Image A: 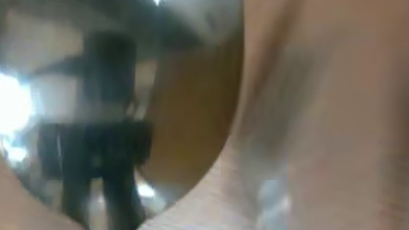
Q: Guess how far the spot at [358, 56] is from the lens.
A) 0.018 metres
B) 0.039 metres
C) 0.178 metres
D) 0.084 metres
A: C
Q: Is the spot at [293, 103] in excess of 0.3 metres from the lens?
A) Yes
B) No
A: B
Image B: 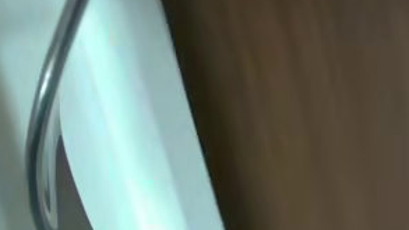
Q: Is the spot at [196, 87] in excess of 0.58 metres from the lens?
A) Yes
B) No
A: B
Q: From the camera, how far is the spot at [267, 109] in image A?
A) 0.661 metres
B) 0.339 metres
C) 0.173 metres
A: C
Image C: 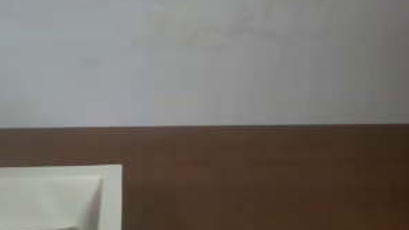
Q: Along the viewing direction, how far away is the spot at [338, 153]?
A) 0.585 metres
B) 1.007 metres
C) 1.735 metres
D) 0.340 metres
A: A
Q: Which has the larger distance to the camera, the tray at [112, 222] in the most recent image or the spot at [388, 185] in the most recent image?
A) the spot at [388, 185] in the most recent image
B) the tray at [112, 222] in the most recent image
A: A
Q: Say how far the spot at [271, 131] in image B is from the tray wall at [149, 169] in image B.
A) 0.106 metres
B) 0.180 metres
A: A
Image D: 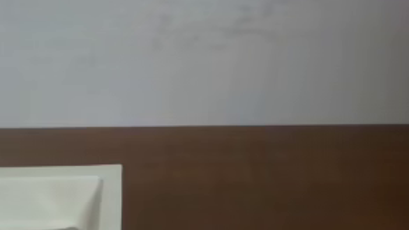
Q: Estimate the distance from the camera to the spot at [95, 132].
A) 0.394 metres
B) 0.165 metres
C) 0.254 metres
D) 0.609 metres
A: D
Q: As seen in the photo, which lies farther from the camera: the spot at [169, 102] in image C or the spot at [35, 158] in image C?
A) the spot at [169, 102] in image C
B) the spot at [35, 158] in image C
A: A
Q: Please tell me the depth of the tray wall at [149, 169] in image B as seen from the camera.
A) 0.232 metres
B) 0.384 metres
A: A
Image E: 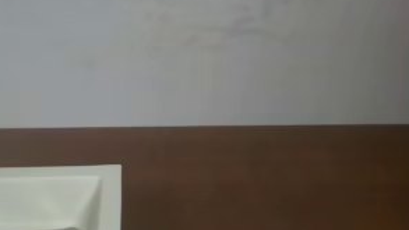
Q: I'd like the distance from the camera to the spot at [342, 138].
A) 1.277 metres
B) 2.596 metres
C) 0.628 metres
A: C
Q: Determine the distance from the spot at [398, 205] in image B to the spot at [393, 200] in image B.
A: 0.006 metres
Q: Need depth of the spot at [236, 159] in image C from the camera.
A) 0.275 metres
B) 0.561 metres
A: B
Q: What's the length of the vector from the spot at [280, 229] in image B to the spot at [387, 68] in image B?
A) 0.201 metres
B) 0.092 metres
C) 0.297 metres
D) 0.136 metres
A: D
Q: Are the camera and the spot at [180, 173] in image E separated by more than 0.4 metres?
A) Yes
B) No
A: A
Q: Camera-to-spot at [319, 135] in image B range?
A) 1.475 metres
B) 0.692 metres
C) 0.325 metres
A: C
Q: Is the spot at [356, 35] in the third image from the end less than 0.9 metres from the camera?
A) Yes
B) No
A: A
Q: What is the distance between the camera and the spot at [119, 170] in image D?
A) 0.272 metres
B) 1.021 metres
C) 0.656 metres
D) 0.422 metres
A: D
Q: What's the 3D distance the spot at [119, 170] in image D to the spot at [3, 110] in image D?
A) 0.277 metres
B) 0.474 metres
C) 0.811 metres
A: A
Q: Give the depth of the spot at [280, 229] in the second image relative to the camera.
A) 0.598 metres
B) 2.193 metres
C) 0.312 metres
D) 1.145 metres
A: C
